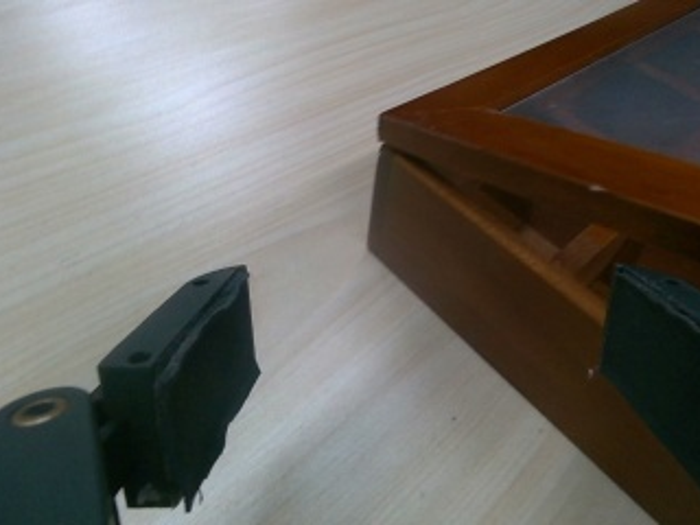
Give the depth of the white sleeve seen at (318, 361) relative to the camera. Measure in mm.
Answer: Not in view
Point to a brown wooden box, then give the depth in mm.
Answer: (486, 285), 144mm
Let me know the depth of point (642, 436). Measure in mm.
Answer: 110
